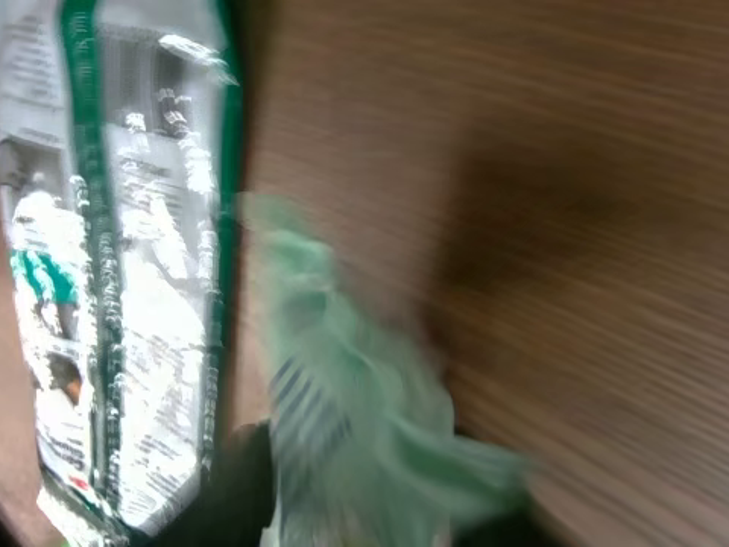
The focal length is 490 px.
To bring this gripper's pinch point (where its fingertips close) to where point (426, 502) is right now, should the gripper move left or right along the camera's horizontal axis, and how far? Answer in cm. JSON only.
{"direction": "right", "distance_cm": 2.0}

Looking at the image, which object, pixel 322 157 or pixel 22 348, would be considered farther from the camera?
pixel 22 348

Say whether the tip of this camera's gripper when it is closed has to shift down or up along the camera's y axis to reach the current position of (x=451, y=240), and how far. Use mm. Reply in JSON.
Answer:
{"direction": "up", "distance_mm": 43}

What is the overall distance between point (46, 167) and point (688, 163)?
21.2cm

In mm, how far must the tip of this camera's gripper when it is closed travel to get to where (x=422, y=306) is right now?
54

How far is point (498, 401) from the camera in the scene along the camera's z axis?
0.434ft

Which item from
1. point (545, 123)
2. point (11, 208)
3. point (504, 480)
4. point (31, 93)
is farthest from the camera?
point (11, 208)

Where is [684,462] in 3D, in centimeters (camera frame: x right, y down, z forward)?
(7.1, 4.2, 11.2)

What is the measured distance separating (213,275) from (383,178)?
7.4cm

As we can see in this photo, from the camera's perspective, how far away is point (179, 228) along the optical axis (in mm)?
170

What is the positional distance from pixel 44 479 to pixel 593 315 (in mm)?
317

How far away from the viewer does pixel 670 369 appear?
0.109m

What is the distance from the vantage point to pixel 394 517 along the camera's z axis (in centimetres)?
13.1

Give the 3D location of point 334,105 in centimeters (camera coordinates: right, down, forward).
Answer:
(-0.8, -4.8, 13.9)

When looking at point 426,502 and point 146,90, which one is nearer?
point 426,502

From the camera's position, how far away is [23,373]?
11.91 inches

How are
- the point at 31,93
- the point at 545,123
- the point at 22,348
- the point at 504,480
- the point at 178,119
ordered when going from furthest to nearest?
the point at 22,348
the point at 31,93
the point at 178,119
the point at 504,480
the point at 545,123

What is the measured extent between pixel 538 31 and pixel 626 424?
0.091m

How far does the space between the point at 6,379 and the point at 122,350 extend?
0.183 meters

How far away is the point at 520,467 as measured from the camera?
0.133 meters

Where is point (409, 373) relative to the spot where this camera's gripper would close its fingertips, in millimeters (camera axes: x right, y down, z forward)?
(16, -7, 42)

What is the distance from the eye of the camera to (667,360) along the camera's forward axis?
0.357 feet

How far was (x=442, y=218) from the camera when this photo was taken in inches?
5.09

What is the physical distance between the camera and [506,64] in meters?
0.113

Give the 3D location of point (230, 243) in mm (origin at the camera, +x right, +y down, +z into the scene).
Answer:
(-47, -10, 170)

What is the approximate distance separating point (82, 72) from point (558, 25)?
0.153 metres
